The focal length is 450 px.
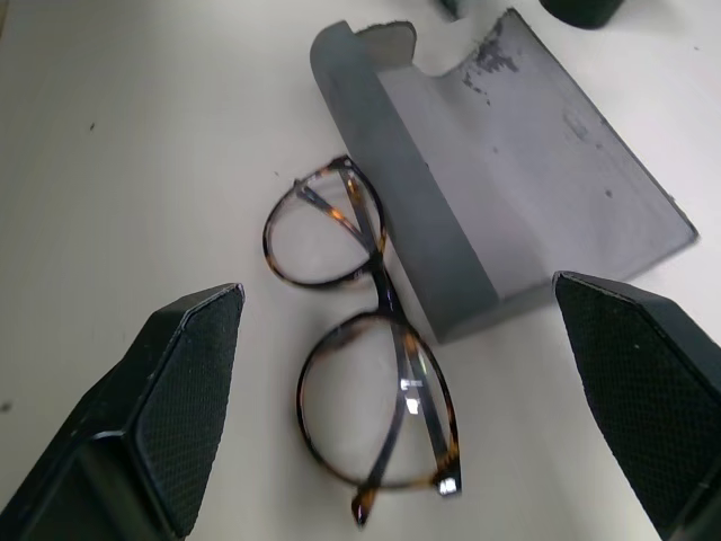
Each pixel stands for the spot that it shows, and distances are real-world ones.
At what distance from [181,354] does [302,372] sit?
0.083 meters

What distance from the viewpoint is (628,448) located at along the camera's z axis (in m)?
0.075

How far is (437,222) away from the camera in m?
0.158

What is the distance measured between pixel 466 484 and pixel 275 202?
0.412 feet

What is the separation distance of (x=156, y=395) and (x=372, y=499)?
0.310 feet

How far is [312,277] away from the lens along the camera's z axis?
0.170 metres

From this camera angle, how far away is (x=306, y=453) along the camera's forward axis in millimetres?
136

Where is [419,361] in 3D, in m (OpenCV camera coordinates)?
(0.023, 0.033, 0.160)

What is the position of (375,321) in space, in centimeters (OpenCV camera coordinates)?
(0.8, 1.9, 16.5)

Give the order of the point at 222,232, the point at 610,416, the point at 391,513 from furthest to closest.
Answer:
1. the point at 222,232
2. the point at 391,513
3. the point at 610,416

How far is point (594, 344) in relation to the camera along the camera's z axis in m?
0.085

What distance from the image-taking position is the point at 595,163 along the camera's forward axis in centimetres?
20.2

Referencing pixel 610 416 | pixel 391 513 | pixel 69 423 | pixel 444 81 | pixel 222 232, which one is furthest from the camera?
pixel 444 81

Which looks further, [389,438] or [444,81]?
[444,81]

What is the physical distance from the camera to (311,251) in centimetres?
17.6

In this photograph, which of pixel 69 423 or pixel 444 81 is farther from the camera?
pixel 444 81

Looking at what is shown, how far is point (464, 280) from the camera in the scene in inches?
5.98

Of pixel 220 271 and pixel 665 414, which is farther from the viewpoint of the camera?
pixel 220 271

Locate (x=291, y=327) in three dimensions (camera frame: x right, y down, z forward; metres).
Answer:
(-0.022, 0.020, 0.157)

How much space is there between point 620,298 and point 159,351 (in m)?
0.076

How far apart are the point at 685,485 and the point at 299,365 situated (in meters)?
0.110

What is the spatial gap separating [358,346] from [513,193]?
0.385 feet

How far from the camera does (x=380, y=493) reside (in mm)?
134
